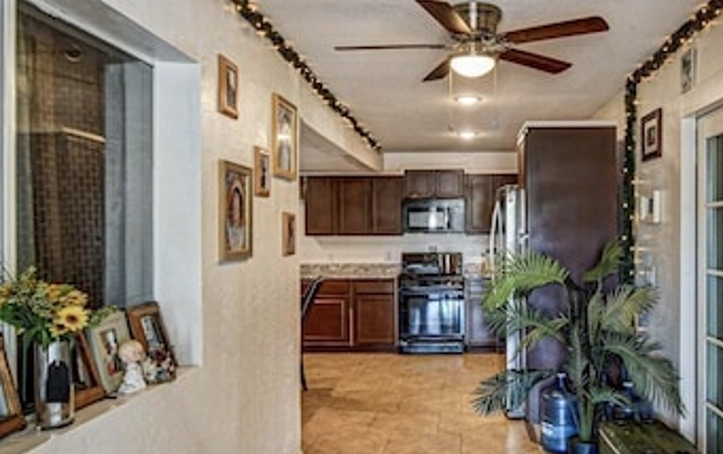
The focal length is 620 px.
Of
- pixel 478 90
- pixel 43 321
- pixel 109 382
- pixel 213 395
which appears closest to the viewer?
pixel 43 321

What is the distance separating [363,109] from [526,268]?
2.23 metres

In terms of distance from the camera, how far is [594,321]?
3.40 metres

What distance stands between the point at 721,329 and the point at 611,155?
1667mm

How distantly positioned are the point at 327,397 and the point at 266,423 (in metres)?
2.28

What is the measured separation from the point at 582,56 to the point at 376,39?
1202 millimetres

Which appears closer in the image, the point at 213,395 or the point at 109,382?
the point at 109,382

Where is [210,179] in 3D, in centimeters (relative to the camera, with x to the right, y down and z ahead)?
(-55, -18, 249)

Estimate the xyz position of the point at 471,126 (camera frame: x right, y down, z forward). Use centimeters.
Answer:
(107, -96, 585)

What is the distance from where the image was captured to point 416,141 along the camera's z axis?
22.8 ft

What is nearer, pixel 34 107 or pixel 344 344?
pixel 34 107

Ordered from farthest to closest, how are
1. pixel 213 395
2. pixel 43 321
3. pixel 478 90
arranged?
pixel 478 90, pixel 213 395, pixel 43 321

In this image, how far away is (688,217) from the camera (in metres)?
2.95

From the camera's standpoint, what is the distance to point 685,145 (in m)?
2.94

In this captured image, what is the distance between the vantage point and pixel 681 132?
2.96 metres

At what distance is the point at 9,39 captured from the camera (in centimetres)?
176

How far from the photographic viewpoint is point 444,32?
10.2ft

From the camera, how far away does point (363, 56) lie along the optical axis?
357 centimetres

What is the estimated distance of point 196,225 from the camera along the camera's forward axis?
2.39 m

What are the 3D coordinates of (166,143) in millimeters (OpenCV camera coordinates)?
(-693, -309, 2431)

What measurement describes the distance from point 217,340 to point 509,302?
1967mm

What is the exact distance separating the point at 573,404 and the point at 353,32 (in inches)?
98.3

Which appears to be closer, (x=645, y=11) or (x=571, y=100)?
(x=645, y=11)
